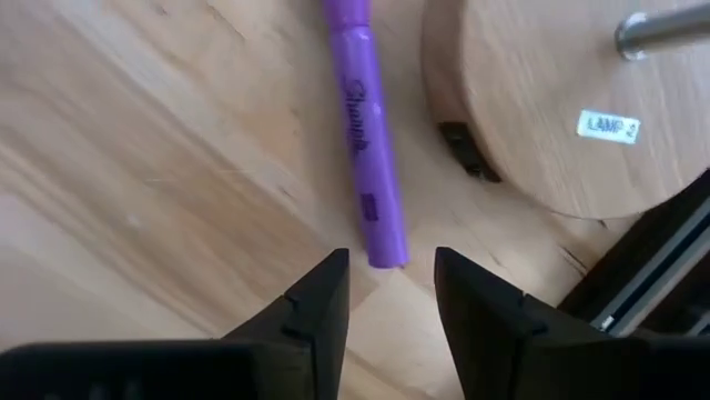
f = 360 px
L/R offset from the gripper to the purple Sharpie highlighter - Left: 0.010 meters.
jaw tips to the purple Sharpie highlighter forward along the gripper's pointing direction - 0.043 meters.
